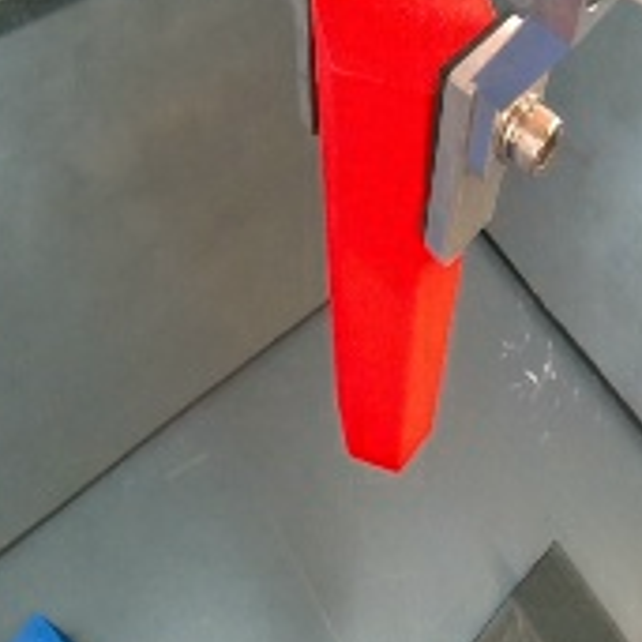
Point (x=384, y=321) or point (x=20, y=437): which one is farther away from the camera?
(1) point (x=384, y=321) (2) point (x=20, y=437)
(2)
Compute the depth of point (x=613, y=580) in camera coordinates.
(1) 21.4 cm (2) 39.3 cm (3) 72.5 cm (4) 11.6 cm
(2)
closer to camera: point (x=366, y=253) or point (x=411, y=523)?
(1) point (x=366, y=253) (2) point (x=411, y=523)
(1)
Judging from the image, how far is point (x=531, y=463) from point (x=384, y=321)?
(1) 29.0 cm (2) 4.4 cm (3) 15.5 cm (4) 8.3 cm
(1)
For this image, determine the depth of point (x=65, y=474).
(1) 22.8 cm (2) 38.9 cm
(2)
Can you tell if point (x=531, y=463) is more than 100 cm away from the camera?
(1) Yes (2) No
(2)
